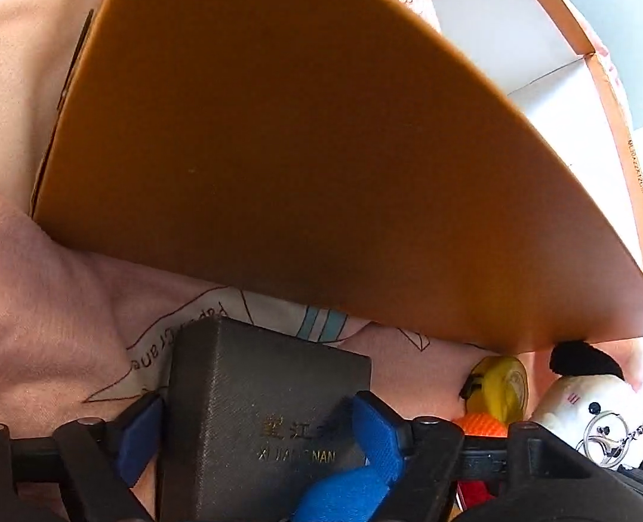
Looking through the camera, the dark case located at (261, 428) is about 124 mm away.
Along the camera's viewing axis, the surface at (48, 427) is 94 mm out.
The estimated distance from the surface at (48, 427) to the dark case located at (261, 428) is 61 mm.
The scene depth at the surface at (92, 438) is 82 mm.
The surface at (380, 297) has a depth from the camera of 158 mm.
The surface at (236, 386) sits 122 mm from the camera.
